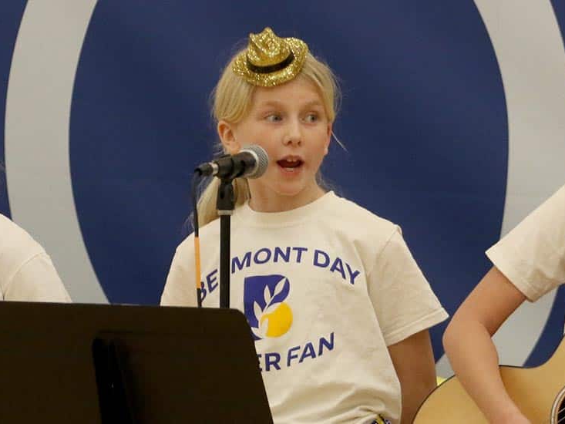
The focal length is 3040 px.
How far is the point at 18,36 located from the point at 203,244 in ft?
6.62

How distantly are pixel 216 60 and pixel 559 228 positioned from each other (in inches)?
86.6

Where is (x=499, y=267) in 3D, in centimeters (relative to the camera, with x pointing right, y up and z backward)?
(50, -13, -693)

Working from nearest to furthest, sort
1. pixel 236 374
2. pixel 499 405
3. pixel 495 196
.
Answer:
pixel 236 374
pixel 499 405
pixel 495 196

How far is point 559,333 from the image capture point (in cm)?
832

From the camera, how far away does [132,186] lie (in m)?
8.96

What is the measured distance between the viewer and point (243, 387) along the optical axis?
5.14 m

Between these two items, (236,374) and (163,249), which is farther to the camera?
(163,249)

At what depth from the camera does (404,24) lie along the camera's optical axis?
336 inches

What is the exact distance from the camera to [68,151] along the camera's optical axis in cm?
906

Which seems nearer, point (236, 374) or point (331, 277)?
point (236, 374)

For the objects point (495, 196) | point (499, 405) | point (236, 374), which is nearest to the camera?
point (236, 374)

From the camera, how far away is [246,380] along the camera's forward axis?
5.12 m

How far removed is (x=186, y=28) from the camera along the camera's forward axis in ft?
29.1

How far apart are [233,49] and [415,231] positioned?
787mm

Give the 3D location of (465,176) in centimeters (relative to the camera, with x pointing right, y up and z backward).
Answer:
(51, 10, -837)

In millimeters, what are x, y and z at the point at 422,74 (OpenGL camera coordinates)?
(389, 384, -8470)

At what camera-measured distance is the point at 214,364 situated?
16.9 ft

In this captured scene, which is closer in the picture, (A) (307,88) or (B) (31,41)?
(A) (307,88)

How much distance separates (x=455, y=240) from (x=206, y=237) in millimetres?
1296

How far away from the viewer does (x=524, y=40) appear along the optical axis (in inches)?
325

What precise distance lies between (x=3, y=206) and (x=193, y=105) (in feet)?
2.34

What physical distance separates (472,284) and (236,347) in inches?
134
